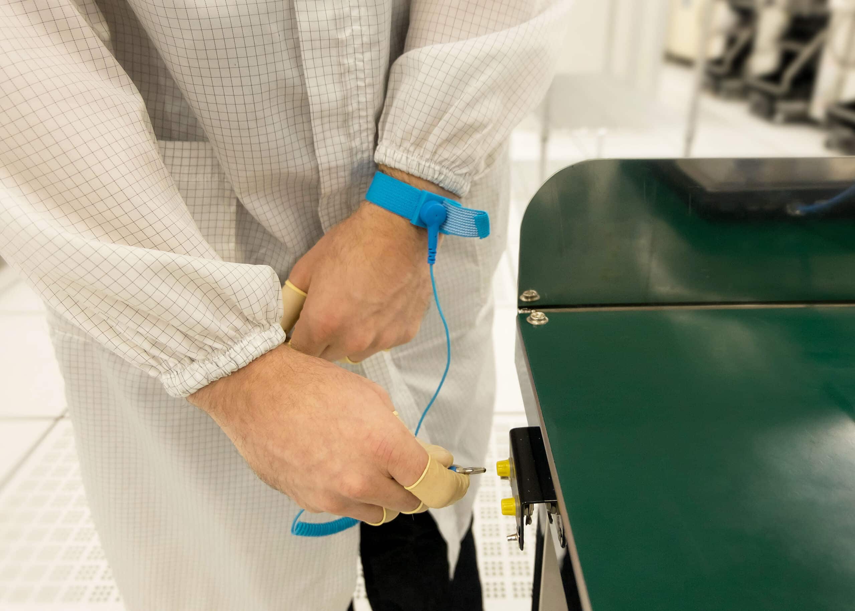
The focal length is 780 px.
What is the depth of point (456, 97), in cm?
51.1
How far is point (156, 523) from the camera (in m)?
0.620
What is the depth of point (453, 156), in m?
0.528
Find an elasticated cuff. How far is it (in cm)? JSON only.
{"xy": [221, 361], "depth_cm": 46.0}
